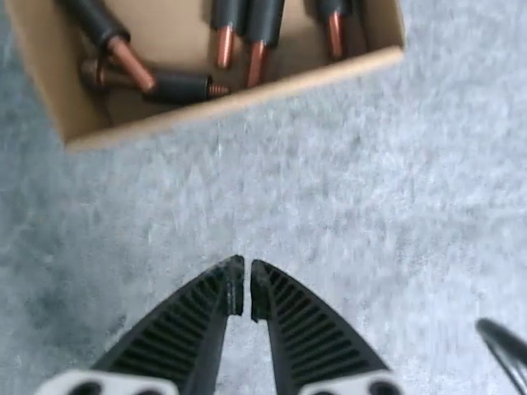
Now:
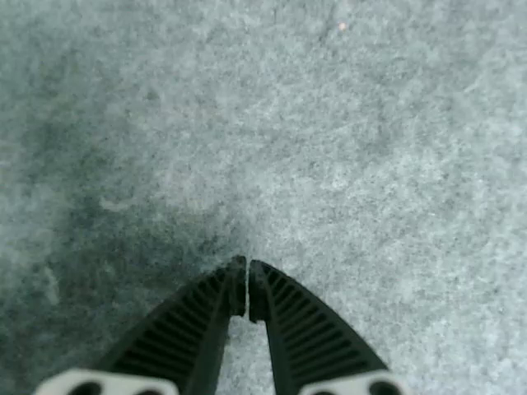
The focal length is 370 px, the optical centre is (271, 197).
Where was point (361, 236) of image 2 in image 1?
hidden
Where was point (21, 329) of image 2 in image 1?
out of view
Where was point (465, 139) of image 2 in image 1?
[391, 323]
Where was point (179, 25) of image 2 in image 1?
[216, 251]
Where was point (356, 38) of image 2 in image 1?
[330, 260]
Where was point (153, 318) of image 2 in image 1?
on the gripper
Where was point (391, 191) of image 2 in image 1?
hidden
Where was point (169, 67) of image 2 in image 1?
hidden
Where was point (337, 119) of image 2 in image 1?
hidden
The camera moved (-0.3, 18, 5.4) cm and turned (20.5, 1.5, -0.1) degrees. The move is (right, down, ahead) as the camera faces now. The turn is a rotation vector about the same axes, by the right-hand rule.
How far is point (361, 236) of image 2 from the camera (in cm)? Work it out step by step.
In image 1: hidden, so can't triangulate
Estimated depth ≈ 13.6 cm
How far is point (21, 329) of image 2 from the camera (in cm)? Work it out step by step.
In image 1: out of view, so can't triangulate
Estimated depth ≈ 13.0 cm
